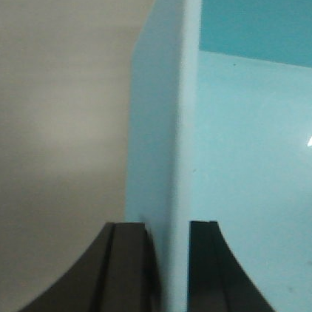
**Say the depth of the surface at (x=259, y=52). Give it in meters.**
0.221 m

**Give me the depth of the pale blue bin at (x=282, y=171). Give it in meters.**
0.219 m

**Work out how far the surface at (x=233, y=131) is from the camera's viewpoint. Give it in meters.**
0.219 m

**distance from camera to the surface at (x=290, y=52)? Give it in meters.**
0.218 m

